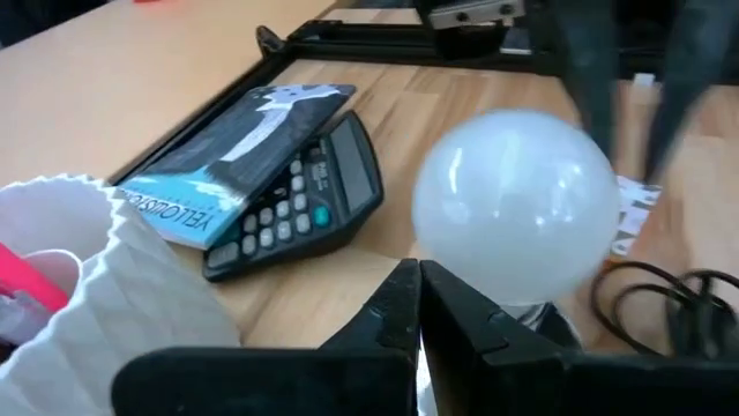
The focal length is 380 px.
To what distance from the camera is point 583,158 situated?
10.6cm

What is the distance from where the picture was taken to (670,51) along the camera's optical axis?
0.109 meters

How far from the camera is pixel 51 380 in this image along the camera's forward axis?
4.43 inches

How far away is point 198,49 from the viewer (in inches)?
24.56

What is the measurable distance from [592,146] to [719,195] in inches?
8.60

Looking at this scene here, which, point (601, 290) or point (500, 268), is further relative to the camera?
point (601, 290)

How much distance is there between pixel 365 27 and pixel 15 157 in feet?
1.557

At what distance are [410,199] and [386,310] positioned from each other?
22.9 centimetres

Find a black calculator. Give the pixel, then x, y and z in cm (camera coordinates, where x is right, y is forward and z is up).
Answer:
(298, 191), at (-5.6, 28.1, 1.5)

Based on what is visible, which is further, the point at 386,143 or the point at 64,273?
the point at 386,143

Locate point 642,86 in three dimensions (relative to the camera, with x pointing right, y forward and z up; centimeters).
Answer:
(25.4, 34.9, 11.8)

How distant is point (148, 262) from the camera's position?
14.8 centimetres

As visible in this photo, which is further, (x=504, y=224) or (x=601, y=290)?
(x=601, y=290)

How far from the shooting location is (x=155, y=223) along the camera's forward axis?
0.273m

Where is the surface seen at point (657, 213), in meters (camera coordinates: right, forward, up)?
(0.192, 0.249, -0.001)

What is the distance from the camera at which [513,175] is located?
0.344ft

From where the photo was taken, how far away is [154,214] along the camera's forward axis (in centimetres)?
28.3

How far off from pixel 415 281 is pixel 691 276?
0.216 meters
